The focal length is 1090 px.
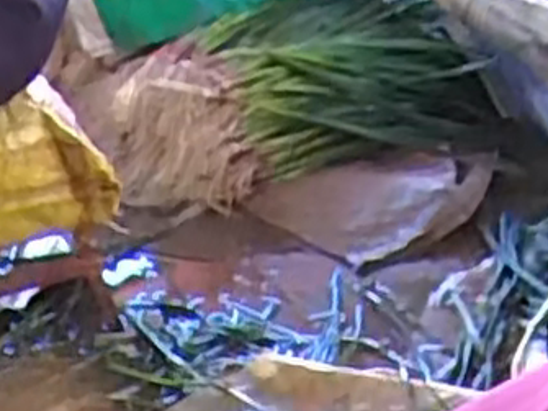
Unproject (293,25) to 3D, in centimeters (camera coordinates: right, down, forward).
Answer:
(3.0, -27.6, 168.3)

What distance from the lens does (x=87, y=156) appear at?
1127mm

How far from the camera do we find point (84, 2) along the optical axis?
1.786 metres

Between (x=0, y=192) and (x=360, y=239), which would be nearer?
(x=0, y=192)

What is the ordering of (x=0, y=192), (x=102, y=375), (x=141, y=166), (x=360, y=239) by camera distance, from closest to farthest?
1. (x=0, y=192)
2. (x=102, y=375)
3. (x=360, y=239)
4. (x=141, y=166)

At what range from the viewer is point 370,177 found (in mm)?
1567

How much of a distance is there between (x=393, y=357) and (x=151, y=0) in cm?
79.7

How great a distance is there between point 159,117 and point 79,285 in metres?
0.356

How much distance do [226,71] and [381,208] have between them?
32.0cm

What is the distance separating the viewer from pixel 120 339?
1.311m

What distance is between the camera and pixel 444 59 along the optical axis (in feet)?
5.437

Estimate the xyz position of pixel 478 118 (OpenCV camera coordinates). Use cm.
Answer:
(32.0, -13.5, 172.0)

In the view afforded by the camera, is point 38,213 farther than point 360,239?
No

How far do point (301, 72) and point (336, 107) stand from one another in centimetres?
7.3

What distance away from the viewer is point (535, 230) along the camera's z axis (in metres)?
1.373

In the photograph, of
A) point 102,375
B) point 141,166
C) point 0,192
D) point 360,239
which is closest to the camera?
point 0,192

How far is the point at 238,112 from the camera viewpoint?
160.8 centimetres

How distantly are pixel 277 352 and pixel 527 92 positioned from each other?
0.668 metres

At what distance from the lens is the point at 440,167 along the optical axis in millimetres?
1489

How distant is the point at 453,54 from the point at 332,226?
0.348 meters

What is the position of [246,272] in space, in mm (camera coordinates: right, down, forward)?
(-38, 90, 1457)

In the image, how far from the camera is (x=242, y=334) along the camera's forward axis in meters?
1.325

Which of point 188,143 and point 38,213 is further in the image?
point 188,143
